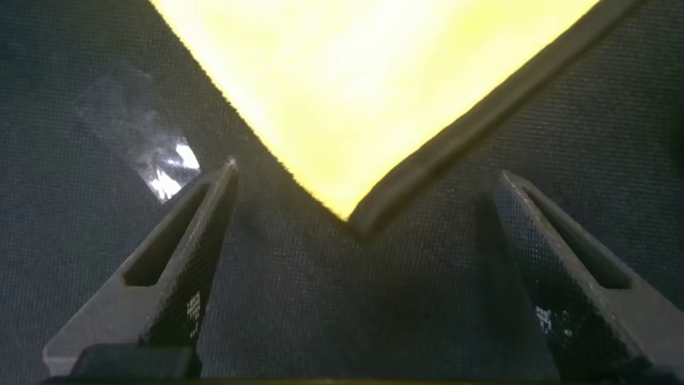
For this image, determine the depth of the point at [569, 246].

9.2 centimeters

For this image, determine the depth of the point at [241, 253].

14.6 centimeters

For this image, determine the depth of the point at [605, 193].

13.8 centimeters

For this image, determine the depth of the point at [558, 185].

13.9 centimeters

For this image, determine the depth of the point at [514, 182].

11.4 centimeters

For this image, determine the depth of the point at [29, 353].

15.4 centimeters

